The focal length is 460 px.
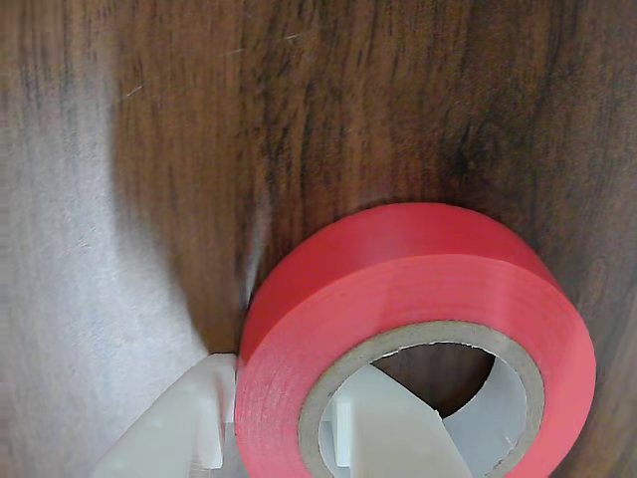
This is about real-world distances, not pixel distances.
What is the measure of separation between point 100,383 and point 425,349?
80 millimetres

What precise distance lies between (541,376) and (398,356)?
3.5 cm

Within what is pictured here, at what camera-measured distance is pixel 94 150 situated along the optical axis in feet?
0.242

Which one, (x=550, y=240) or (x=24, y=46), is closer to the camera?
(x=24, y=46)

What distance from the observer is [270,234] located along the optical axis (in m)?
0.084

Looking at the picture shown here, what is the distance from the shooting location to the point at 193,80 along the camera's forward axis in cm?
7.0

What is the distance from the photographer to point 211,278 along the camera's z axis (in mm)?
87

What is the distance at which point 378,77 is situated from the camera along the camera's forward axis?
0.239 feet

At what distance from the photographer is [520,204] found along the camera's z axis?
0.284ft

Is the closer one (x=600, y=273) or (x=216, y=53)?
(x=216, y=53)

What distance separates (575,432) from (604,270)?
4.2 centimetres

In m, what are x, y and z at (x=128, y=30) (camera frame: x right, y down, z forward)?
(-0.030, -0.032, 0.065)

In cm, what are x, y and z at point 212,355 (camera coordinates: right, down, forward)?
(-2.1, 2.9, 9.6)

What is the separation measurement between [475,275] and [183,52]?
0.060 metres

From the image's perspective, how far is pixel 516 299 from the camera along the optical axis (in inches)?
2.89

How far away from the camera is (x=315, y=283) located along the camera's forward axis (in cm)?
7.5
